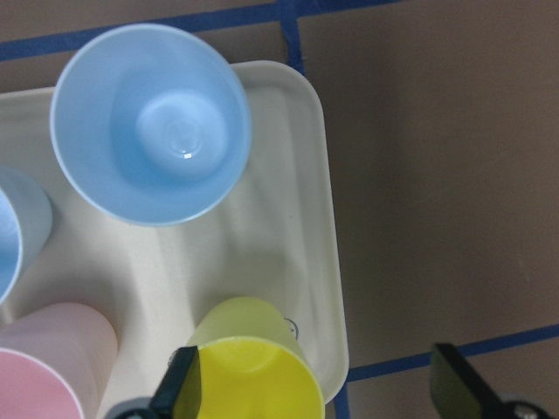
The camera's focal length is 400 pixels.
Query: What vertical jog, in the gripper's own frame, puts the fingertips in line with the yellow IKEA cup at x=257, y=375?
Result: 5.5cm down.
Query: How far do the fingertips need to slide left or right to match up with the yellow IKEA cup at x=257, y=375?
Result: 2.8cm left.
Query: How far must the jaws travel forward to reach the level of the yellow IKEA cup at x=257, y=375?
Result: 8.6cm.
